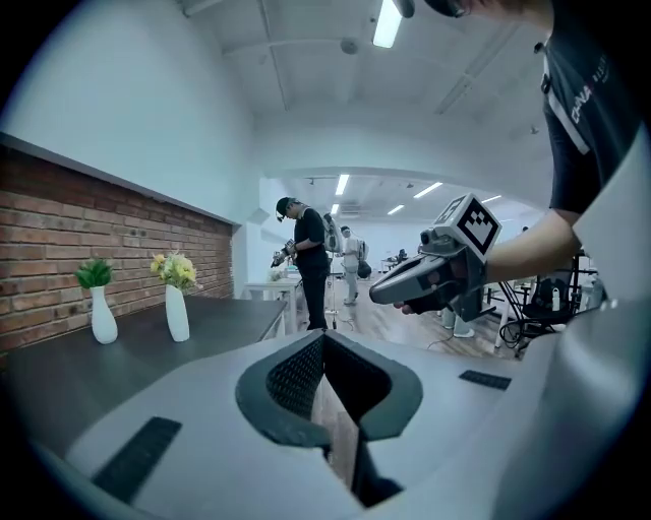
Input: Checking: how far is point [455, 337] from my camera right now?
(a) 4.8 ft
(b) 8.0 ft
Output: (a) 4.8 ft
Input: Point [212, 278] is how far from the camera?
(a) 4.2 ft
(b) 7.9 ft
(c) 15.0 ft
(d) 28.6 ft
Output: (a) 4.2 ft
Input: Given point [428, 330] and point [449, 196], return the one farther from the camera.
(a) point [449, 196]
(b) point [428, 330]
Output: (a) point [449, 196]
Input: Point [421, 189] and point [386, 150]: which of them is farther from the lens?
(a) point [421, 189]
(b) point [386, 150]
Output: (a) point [421, 189]
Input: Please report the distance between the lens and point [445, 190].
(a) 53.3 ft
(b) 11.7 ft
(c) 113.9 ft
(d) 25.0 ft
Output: (b) 11.7 ft
